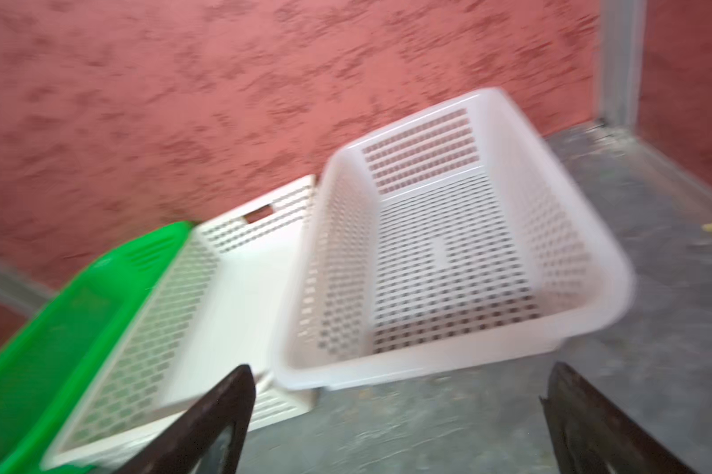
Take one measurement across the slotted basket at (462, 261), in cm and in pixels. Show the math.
Actual size ≈ 25.8 cm
Edge pixels: (286, 308), (581, 194)
Size in the image = √((581 − 286)² + (308 − 194)²) = 316 px
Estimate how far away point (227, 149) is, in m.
0.48
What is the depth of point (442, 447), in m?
0.24
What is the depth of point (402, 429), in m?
0.26
